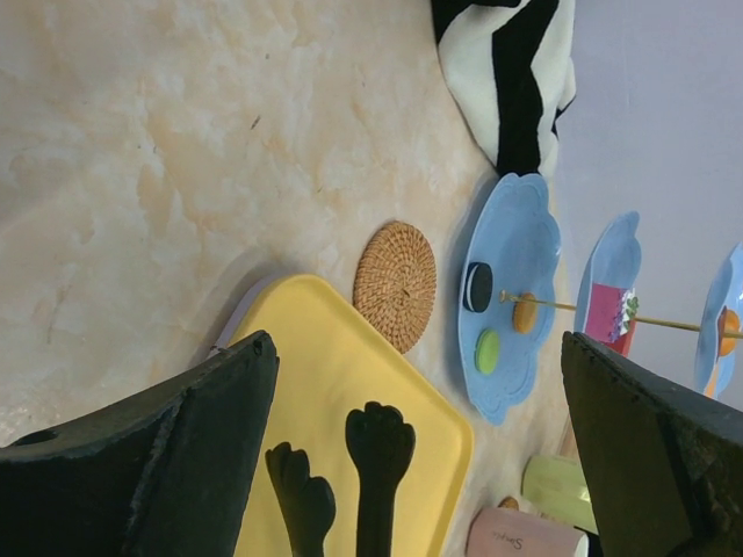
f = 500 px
<question>Report fingertip-to-yellow tray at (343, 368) range.</question>
<answer>Distance from the claw tips to the yellow tray is estimated at 17.6 centimetres.</answer>
<question>Relative to my fingertips, how far to the side is the round cork coaster at (394, 293)?</question>
<answer>Seen from the wrist camera, the round cork coaster at (394, 293) is offset from the fingertips by 1.7 centimetres to the left.</answer>
<question>What's the approach distance from the fingertips to the black sandwich cookie at (480, 272)?</question>
<answer>Depth-wise, along the approach, the black sandwich cookie at (480, 272) lies in front of the fingers by 21.7 centimetres.</answer>
<question>61 centimetres forward along the gripper axis — would that still leave it short of the orange cookie at (524, 313)?</question>
<answer>No</answer>
<question>The black sandwich cookie at (480, 272), left of the hand or right of it?</question>
<answer>In this image, the black sandwich cookie at (480, 272) sits on the gripper's right.</answer>
<question>How far should the end effector advance along its axis to be level with the round cork coaster at (394, 293)?</question>
<answer>Along where the gripper points, the separation between its tips and the round cork coaster at (394, 293) is 14.2 centimetres.</answer>
<question>In the left-right direction, how far is the orange cookie at (524, 313) from the fingers?</question>
<answer>The horizontal offset in the image from the tool tip to the orange cookie at (524, 313) is 12.1 centimetres to the right.</answer>
